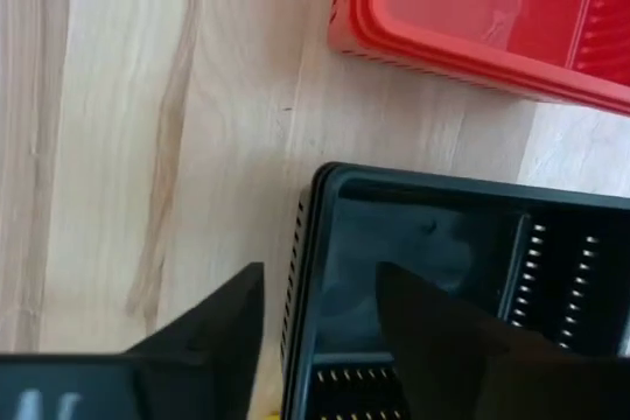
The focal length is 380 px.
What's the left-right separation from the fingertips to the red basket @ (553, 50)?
0.123 metres right

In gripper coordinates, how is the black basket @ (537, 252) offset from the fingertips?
0.123 metres right, 0.034 metres down, 0.082 metres forward

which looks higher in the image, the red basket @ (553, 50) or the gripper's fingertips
the red basket @ (553, 50)

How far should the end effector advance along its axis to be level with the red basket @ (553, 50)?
0.106 metres

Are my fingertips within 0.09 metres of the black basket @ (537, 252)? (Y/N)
N

